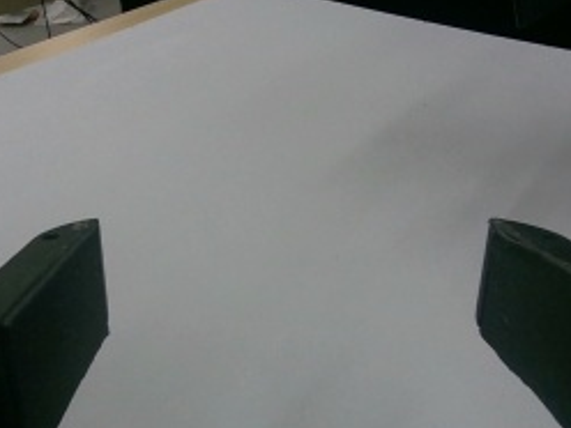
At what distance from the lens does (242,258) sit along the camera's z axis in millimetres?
268

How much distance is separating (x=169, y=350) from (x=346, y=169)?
17.1 centimetres

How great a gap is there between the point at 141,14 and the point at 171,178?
1.244ft

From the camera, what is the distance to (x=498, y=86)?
428 millimetres

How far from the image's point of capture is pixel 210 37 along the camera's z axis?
504 millimetres

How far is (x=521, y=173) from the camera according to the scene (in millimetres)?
332

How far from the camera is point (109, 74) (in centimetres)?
43.6

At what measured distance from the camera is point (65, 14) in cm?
167.5

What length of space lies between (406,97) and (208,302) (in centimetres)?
25.5

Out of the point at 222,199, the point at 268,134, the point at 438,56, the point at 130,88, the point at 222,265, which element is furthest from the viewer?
the point at 438,56

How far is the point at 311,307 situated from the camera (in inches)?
9.64

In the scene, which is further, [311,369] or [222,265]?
[222,265]

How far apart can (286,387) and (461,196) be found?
0.556 ft

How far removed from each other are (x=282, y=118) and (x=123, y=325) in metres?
0.210

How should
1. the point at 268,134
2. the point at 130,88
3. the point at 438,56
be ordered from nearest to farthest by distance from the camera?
1. the point at 268,134
2. the point at 130,88
3. the point at 438,56

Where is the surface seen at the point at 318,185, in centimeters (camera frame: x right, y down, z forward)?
(2.1, -1.8, 32.0)

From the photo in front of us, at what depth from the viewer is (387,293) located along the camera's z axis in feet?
0.831

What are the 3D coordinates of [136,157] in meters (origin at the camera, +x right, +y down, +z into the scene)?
(-0.102, -0.039, 0.337)

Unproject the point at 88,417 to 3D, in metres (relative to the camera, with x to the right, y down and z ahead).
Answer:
(-0.080, 0.082, 0.197)

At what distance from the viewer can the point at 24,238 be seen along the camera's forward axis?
274 mm

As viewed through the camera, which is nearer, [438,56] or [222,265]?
[222,265]

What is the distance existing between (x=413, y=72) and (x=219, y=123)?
0.606 feet

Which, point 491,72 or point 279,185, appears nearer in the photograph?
point 279,185
